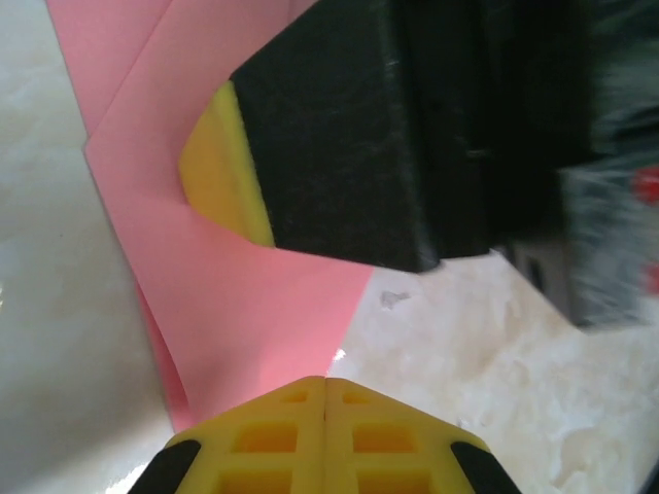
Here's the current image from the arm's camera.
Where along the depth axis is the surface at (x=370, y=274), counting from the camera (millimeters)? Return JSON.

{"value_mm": 149}

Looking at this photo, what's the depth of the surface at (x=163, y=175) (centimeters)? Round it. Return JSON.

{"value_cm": 11}

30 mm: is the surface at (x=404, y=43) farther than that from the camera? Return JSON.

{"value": true}

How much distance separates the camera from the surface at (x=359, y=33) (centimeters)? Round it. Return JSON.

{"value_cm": 6}

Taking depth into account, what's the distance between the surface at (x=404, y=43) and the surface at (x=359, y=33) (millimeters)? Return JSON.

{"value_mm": 8}

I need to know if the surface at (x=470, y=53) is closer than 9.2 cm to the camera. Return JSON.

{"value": true}

